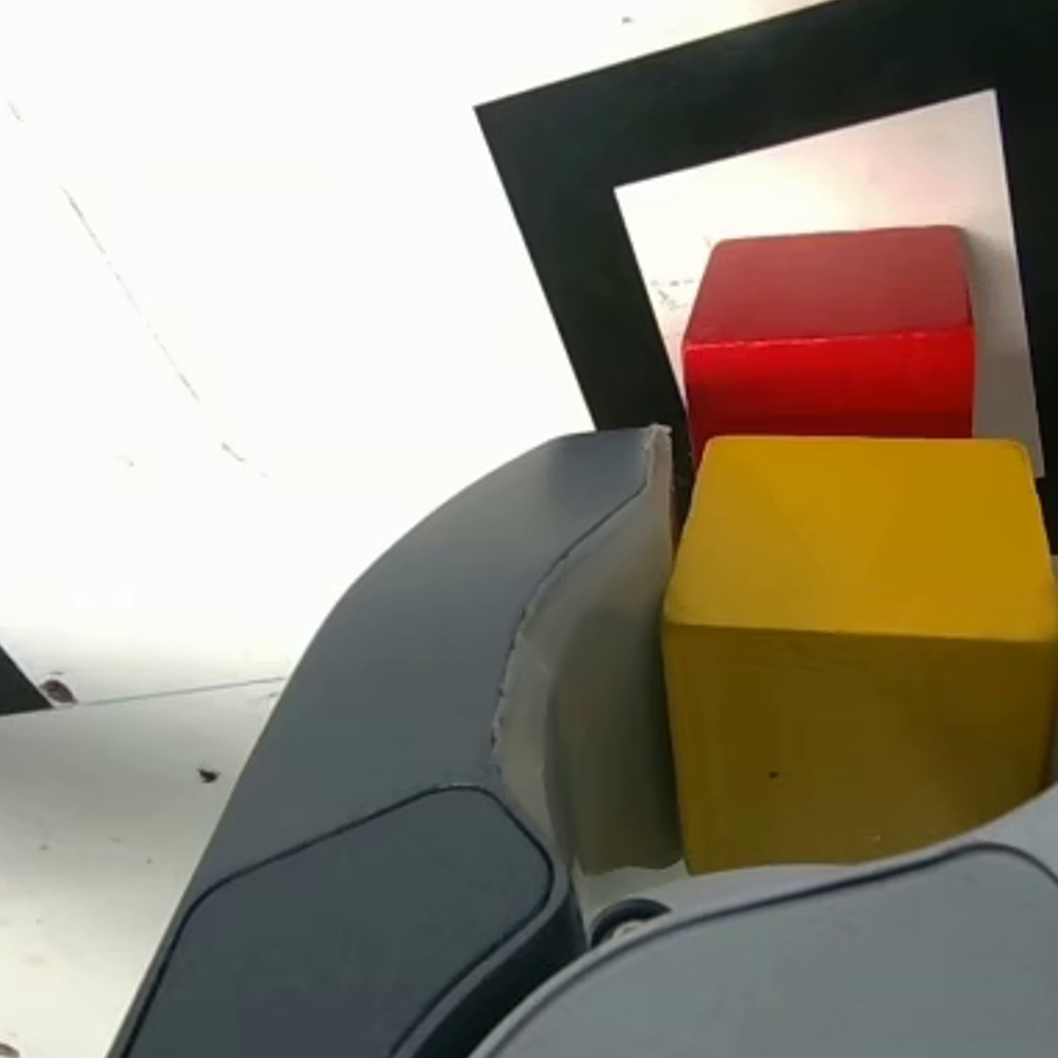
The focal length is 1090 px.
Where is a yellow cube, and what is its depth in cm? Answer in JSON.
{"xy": [867, 648], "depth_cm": 10.3}
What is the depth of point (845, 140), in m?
0.168
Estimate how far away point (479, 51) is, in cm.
16.9
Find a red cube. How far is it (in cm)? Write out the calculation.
Pixel: (826, 340)
Edge pixels: (680, 351), (973, 327)
Span in pixels = √((973 − 680)² + (351 − 327)²) = 294 px
Actual span ≈ 3.9 cm
Depth = focal length × actual span / span in pixels = 1090 × 3.9 / 294 = 14.5 cm
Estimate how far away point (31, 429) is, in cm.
22.6
